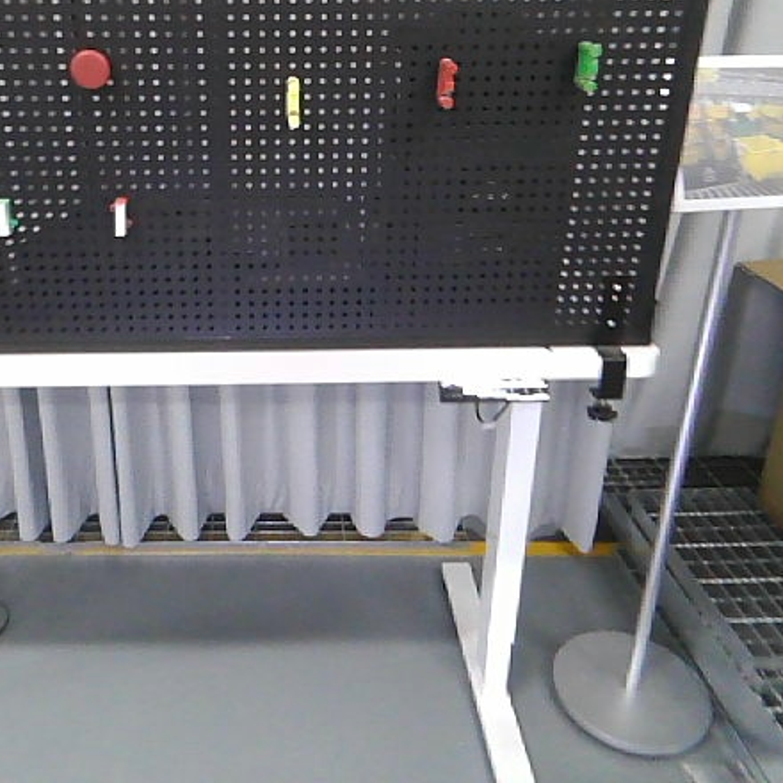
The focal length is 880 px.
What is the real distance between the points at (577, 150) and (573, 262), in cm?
13.2
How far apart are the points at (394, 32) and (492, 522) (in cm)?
88.8
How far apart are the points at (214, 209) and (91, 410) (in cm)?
106.2
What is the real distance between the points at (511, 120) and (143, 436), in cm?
122.5
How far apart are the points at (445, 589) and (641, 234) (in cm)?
109.8
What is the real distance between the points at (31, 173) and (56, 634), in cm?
119.3
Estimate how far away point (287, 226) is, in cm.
99.7
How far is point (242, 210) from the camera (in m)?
0.98
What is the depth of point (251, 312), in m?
1.04
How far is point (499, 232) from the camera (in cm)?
98.8
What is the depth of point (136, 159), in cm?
94.9
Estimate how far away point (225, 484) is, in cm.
205.3
